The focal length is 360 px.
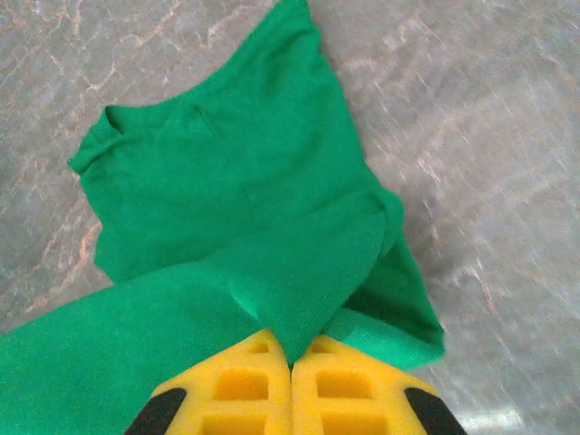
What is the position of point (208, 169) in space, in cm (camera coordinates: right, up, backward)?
(-6.2, 3.3, -25.9)

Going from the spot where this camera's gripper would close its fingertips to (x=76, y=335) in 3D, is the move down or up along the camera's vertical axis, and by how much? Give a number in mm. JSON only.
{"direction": "down", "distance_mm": 18}

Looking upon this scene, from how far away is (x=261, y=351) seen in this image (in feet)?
0.260

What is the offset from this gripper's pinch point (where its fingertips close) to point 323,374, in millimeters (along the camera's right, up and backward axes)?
(5, 4, 24)

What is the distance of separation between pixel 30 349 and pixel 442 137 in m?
0.245

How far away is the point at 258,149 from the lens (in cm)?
24.8

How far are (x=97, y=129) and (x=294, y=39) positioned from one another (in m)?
0.174

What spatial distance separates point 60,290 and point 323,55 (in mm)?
310

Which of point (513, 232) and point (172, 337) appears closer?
point (172, 337)

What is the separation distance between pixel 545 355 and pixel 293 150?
198 mm

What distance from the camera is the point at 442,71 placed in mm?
217

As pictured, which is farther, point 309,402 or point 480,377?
point 480,377

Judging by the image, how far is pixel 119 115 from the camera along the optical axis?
0.942ft

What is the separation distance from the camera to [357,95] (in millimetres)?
234

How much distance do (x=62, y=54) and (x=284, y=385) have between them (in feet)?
1.201

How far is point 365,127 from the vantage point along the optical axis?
233 millimetres

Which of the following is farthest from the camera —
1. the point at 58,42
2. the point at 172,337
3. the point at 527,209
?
the point at 58,42

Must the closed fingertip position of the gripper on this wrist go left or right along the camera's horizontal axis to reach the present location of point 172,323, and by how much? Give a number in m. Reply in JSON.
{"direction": "left", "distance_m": 0.050}

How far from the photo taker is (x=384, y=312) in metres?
0.215

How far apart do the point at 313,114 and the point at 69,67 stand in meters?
0.234

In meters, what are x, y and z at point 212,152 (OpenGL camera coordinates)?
(-0.059, 0.045, -0.258)

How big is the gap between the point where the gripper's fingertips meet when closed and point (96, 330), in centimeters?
10.6

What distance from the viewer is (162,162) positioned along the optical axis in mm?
270

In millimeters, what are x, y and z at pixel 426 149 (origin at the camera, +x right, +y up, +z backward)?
(83, 41, -222)

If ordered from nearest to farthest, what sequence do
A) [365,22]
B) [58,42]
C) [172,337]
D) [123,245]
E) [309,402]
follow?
[309,402] → [172,337] → [365,22] → [123,245] → [58,42]

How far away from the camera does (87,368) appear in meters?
0.155

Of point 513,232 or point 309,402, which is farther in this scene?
point 513,232
